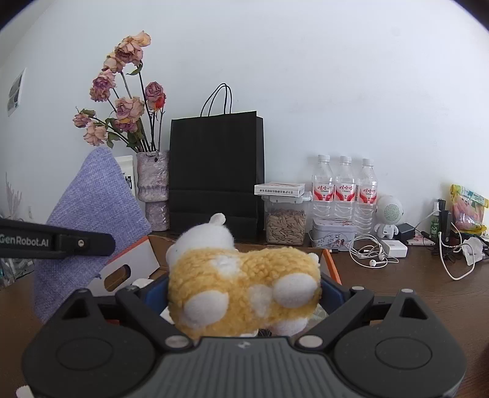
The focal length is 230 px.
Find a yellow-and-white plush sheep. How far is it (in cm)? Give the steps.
Position in the image: (244, 284)
Edges: (168, 278), (320, 272)
Size in the image = sqrt((320 - 168)**2 + (278 - 272)**2) = 152 px
True size ~ 7.9 cm
Distance = focal length * true size / size in the image = 230 * 7.9 / 152 = 12.0 cm
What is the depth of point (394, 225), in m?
0.550
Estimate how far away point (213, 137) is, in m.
0.552
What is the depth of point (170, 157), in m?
0.589
